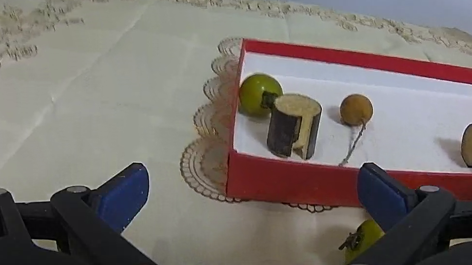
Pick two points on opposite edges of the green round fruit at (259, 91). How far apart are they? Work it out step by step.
Real size ≈ 3.6 cm
Edge pixels: (245, 115), (269, 75)
Size in pixels = √((269 − 245)² + (115 − 75)²) = 47 px
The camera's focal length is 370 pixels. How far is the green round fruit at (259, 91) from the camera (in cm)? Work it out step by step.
Depth = focal length × real size / size in pixels = 370 × 3.6 / 47 = 28.3 cm
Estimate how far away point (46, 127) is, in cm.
23.7
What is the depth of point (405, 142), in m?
0.282
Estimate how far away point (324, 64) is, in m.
0.366
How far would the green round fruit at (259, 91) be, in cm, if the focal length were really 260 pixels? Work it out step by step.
Depth = focal length × real size / size in pixels = 260 × 3.6 / 47 = 19.9 cm
